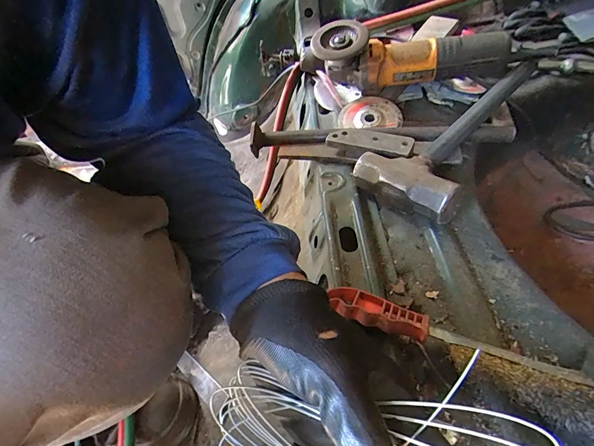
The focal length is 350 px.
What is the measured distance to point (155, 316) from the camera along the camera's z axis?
0.619 ft

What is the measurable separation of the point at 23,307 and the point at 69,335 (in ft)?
0.072

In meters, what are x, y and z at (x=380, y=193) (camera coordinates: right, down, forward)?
(0.102, -0.035, 0.427)

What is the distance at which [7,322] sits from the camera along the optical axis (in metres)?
0.149

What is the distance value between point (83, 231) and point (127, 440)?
1.383 feet

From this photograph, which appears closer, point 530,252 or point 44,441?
point 44,441

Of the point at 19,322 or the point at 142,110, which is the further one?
the point at 142,110

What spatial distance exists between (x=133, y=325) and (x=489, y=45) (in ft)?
1.732

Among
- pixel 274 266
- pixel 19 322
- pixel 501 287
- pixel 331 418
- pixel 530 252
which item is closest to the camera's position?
pixel 19 322

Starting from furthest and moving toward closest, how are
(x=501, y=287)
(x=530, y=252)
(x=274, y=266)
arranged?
(x=530, y=252) > (x=501, y=287) > (x=274, y=266)

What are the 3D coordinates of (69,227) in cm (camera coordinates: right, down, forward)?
(-11.5, 0.2, 17.6)

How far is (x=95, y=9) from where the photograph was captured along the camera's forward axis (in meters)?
0.227

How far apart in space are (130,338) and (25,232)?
71mm

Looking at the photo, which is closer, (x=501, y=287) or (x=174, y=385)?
(x=501, y=287)

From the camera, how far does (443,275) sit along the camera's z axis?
36.3 cm

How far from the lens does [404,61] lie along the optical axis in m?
0.536

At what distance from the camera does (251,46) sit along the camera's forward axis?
2.866ft

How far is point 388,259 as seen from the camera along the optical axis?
393 mm

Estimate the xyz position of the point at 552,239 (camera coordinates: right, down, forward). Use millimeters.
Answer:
(391, 25, 536)

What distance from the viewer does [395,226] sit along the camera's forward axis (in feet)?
1.398

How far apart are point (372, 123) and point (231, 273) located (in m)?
0.381

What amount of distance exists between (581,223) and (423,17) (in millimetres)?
475

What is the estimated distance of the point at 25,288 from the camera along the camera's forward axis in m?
0.154
